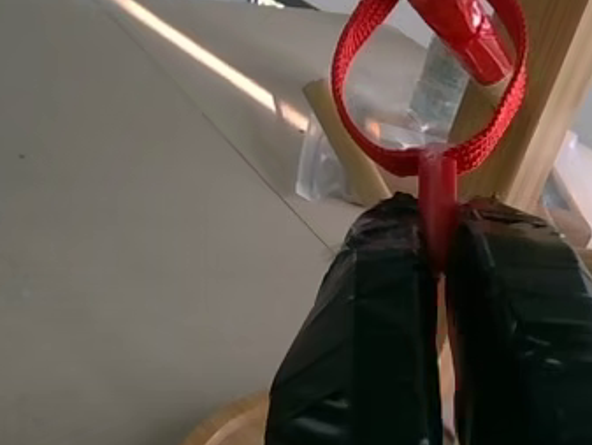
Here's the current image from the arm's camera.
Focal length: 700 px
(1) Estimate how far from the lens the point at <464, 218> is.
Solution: It's roughly 86mm from the lens.
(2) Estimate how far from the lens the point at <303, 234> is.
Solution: It's roughly 397mm from the lens.
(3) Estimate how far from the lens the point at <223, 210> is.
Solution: It's roughly 396mm from the lens.
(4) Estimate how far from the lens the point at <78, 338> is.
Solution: It's roughly 286mm from the lens.
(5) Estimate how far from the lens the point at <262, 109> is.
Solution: It's roughly 532mm from the lens.
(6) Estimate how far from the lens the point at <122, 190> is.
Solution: It's roughly 386mm from the lens.
